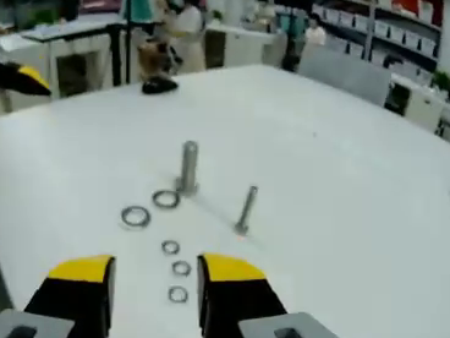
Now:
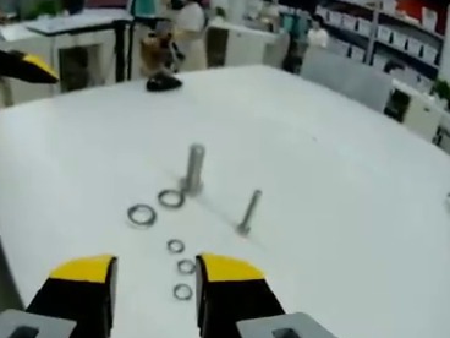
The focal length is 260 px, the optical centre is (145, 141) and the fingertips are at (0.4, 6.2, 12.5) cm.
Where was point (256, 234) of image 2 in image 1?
[254, 232]
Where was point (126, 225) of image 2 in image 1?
[120, 227]
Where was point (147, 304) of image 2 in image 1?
[143, 305]
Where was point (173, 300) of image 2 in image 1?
[169, 303]
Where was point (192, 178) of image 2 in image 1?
[187, 177]
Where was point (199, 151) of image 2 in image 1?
[193, 148]
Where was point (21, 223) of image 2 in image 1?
[16, 229]
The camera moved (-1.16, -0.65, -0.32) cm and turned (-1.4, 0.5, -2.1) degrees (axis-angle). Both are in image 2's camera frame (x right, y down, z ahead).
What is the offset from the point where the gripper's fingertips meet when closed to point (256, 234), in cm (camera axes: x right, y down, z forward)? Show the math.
In image 1: (254, 232)
Lens distortion: too large to triangulate
Depth by eye ≈ 26.6 cm
Right of the camera ≈ 12.7 cm
Down from the camera ≈ 10.6 cm
From the fingertips = (right, down, depth) - fingertips = (12.7, 10.6, 26.6) - (0.4, 6.2, 12.5) = (12.3, 4.4, 14.1) cm
Between the fingers? no
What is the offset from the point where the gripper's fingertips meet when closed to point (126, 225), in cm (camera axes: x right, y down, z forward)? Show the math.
In image 1: (120, 227)
Lens distortion: small
With the camera's turn undone = (120, 227) rotated by (1.4, -0.5, 2.1) degrees = (115, 219)
Shift in x = 115 - 126 = -11 px
Pixels from centre = 115 - 145 = -30 px
Depth = (focal length * move right - pixels from centre * move ahead) / shift = (260 * (-1.16) - (-30) * (-0.32)) / (-11) = (-301.6 - 9.6) / (-11) = -311.2 / (-11) = 28.3 cm
Right of the camera ≈ -2.2 cm
Down from the camera ≈ 9.6 cm
From the fingertips = (right, down, depth) - fingertips = (-2.2, 9.6, 28.3) - (0.4, 6.2, 12.5) = (-2.6, 3.4, 15.8) cm
Between the fingers? no
